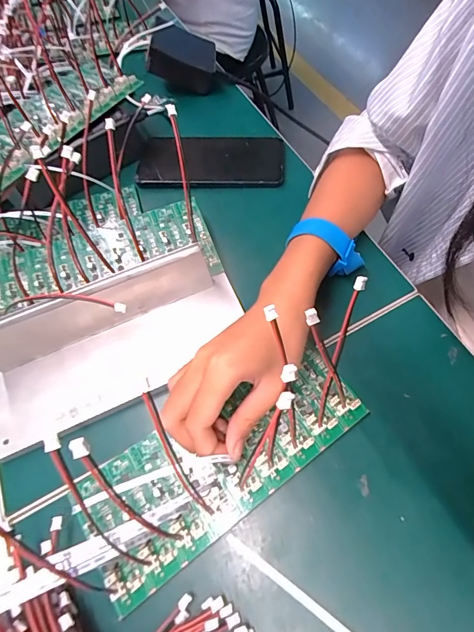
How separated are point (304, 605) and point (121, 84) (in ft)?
1.561

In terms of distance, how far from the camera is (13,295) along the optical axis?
1.162ft

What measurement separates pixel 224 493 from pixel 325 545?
0.073 metres

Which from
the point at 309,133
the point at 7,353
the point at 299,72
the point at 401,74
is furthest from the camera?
the point at 299,72

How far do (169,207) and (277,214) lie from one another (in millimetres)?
106

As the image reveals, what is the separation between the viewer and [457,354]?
294mm

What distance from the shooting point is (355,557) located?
9.89 inches

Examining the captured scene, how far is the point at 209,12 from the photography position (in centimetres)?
80.3

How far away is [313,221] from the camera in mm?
314

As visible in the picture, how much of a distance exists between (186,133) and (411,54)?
0.823 ft

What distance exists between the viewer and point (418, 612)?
0.765ft

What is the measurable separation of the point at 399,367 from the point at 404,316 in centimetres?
4.6

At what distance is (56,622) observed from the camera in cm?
24.0

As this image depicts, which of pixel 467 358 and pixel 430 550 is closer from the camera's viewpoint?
pixel 430 550

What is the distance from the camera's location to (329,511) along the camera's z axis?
0.265 metres

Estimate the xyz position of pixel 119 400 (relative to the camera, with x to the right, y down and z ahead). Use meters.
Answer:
(-0.083, 0.060, 0.310)

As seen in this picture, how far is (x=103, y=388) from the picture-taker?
0.316 meters

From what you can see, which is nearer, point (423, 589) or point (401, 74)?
point (423, 589)

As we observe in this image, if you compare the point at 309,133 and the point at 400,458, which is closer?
the point at 400,458

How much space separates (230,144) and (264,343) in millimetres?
269

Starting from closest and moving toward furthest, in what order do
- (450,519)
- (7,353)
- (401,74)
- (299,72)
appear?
(450,519) → (401,74) → (7,353) → (299,72)

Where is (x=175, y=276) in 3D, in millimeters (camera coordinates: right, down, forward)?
(-45, -33, 314)

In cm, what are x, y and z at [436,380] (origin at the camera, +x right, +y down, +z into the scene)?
(15.7, 4.9, 29.0)
